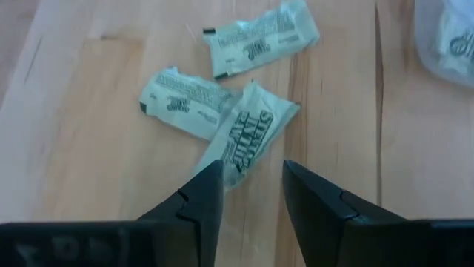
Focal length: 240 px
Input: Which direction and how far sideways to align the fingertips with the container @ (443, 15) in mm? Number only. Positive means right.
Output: +81
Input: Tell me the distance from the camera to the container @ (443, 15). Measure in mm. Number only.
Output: 107
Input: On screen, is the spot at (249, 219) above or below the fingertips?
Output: below
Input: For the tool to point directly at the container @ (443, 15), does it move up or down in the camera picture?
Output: up
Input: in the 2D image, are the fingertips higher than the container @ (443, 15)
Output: no
